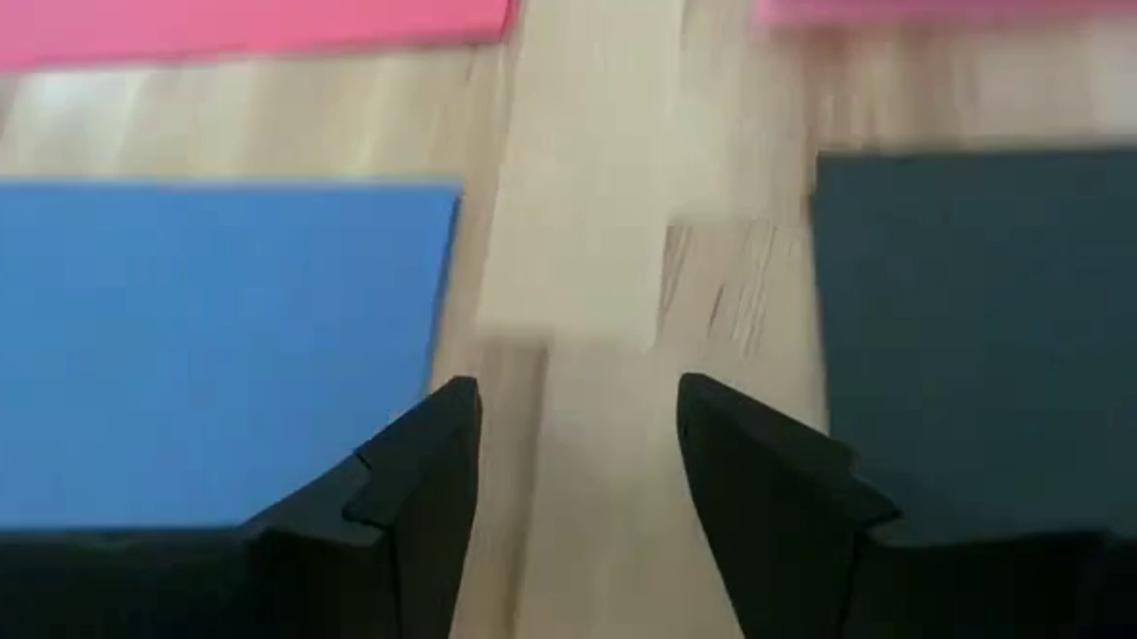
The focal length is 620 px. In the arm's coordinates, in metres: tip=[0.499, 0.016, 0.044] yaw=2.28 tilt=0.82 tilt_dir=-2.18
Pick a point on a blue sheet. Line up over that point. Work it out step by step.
Blue sheet: at (173, 335)
Going straight down, the gripper lands at: (612, 445)
Error right in the picture ~ -0.123 m
Error up in the picture ~ 0.035 m
Picture right, in the arm's axes = (cos(yaw), sin(yaw)) = (cos(2.28), sin(2.28)) = (-0.651, 0.759)
Picture up, in the arm's axes = (-sin(yaw), cos(yaw)) = (-0.759, -0.651)
Move = error right * picture right + error up * picture up = -0.123 * (-0.651, 0.759) + 0.035 * (-0.759, -0.651) = (0.054, -0.116) m
New position = tip + move = (0.499, 0.016) + (0.054, -0.116) = (0.553, -0.100) m
Length of the move = sqrt(0.054**2 + (-0.116)**2) = 0.128 m
Already lined up (within 0.02 m)? 0.128 >= 0.02, so no
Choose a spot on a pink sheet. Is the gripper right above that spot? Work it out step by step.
Pink sheet: at (16, 8)
Going straight down, the gripper lands at: (612, 445)
Error right in the picture ~ -0.222 m
Error up in the picture ~ 0.177 m
Picture right, in the arm's axes = (cos(yaw), sin(yaw)) = (cos(2.28), sin(2.28)) = (-0.651, 0.759)
Picture up, in the arm's axes = (-sin(yaw), cos(yaw)) = (-0.759, -0.651)
Move = error right * picture right + error up * picture up = -0.222 * (-0.651, 0.759) + 0.177 * (-0.759, -0.651) = (0.010, -0.284) m
New position = tip + move = (0.499, 0.016) + (0.010, -0.284) = (0.509, -0.268) m
Length of the move = sqrt(0.010**2 + (-0.284)**2) = 0.284 m
Lined up (within 0.02 m)? 0.284 >= 0.02, so no
